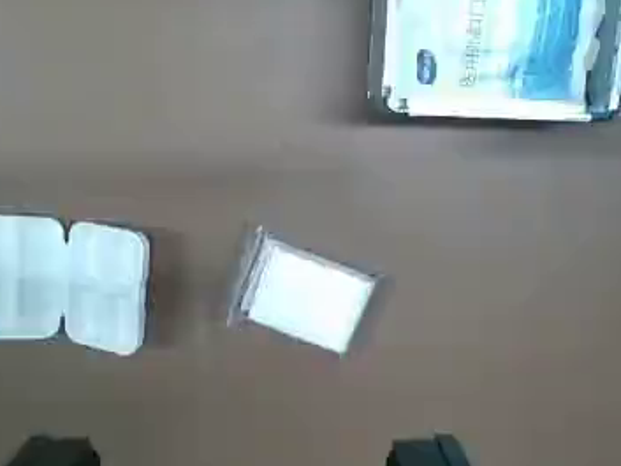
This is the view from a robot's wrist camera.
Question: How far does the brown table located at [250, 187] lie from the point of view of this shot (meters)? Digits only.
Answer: 0.584

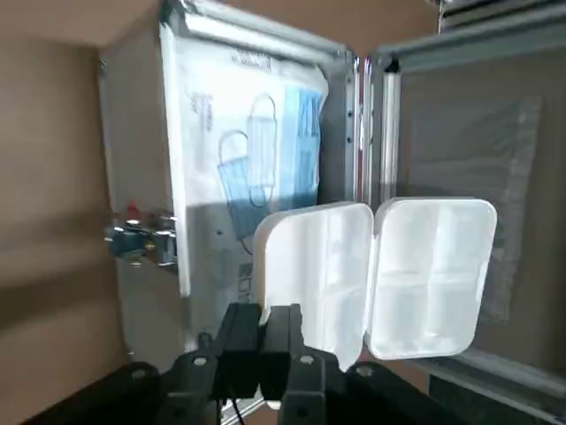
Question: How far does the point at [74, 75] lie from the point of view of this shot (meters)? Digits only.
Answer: 0.233

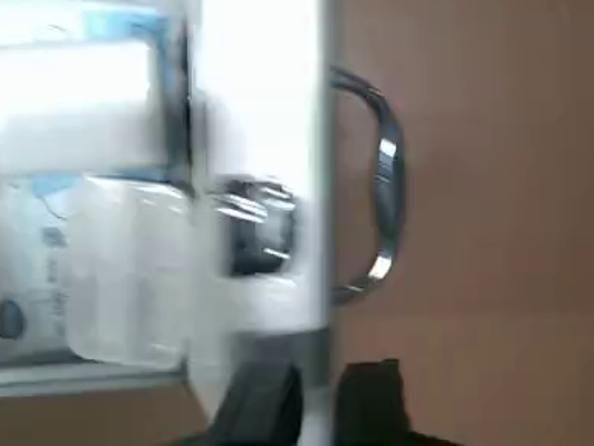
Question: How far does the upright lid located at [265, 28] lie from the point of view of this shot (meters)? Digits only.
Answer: 0.179

